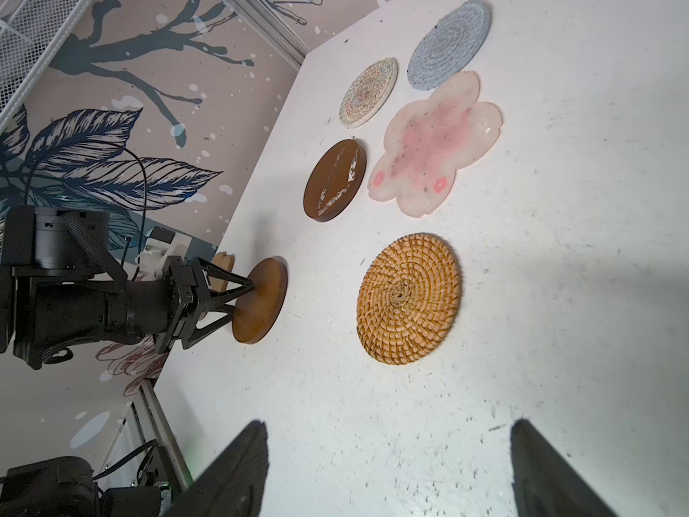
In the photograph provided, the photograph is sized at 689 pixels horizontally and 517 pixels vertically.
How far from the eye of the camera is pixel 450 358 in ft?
0.746

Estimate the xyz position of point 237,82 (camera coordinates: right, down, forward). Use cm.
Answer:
(-22.3, -35.7, 73.6)

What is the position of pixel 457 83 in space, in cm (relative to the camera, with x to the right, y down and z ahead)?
(11.9, -17.1, 32.4)

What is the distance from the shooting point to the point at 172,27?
2.167 feet

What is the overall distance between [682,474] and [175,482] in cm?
50.2

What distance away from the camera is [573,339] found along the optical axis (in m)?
0.172

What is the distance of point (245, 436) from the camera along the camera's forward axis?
90mm

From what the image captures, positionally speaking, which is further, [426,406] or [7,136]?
[7,136]

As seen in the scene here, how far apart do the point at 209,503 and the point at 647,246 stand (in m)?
0.218

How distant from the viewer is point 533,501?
7.6 cm

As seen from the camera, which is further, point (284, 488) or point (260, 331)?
point (260, 331)

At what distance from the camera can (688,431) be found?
127 mm

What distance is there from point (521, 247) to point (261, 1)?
76.1 centimetres

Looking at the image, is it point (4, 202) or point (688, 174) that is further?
point (4, 202)

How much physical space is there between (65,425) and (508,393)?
75.2 cm

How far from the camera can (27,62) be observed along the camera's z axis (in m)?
0.530

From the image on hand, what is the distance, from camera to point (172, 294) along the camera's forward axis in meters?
0.403

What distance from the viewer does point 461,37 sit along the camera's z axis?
0.339 m

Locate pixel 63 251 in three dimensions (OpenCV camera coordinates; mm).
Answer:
(-257, -7, 345)

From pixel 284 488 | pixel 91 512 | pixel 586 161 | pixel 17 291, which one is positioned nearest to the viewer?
pixel 586 161

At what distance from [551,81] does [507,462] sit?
0.857ft

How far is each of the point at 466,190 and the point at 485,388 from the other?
5.88 inches

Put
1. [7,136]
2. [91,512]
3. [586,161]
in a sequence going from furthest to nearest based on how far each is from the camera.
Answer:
1. [7,136]
2. [91,512]
3. [586,161]
